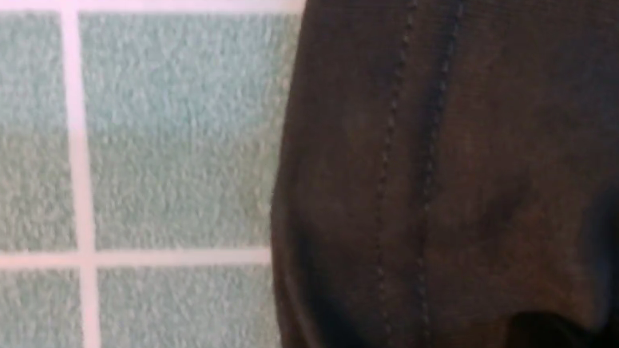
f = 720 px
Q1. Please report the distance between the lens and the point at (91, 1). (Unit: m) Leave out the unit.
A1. 0.104

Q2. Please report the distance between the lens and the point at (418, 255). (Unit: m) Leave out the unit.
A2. 0.109

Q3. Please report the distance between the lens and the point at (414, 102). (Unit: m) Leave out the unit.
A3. 0.106

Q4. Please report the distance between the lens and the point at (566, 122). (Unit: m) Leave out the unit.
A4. 0.106

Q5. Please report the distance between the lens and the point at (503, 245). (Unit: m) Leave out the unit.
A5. 0.108

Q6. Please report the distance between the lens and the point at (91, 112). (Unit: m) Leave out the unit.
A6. 0.107

